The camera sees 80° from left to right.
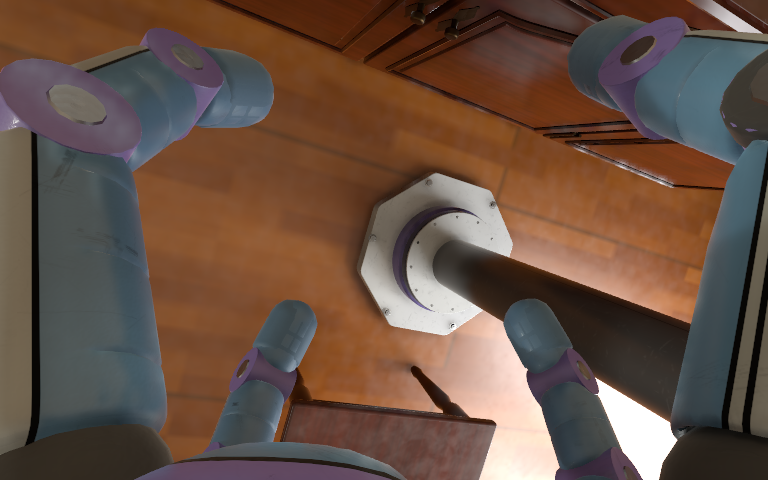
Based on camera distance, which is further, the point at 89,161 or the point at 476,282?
the point at 476,282

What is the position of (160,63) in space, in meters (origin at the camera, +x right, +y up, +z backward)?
(-0.050, 0.039, -0.102)

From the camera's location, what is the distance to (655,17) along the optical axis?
585 mm

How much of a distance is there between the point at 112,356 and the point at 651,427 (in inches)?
96.49

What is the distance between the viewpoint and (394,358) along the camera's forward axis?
1.530 m

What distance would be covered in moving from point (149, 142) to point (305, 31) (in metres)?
1.045

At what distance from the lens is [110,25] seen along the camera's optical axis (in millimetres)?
1107

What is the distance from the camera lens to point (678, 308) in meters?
1.942

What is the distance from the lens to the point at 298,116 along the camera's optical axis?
1289 millimetres

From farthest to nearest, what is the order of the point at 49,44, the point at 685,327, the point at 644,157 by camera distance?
the point at 644,157 → the point at 49,44 → the point at 685,327

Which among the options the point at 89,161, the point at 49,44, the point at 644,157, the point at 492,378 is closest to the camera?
the point at 89,161

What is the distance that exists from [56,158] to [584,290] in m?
0.912

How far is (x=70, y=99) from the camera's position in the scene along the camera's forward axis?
3.03 inches

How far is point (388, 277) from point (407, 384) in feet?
1.350

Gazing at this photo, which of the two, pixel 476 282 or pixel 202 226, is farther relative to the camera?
pixel 202 226

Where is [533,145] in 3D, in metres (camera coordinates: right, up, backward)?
(0.512, 0.323, -1.561)

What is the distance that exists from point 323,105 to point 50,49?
0.659m

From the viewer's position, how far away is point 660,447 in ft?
6.774

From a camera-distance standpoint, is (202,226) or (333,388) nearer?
(202,226)

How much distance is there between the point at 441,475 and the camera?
115.5cm

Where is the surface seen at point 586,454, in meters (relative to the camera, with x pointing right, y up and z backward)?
(0.068, -0.072, -0.152)

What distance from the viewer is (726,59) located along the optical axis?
0.267 feet

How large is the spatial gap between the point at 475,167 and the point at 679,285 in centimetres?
111.5
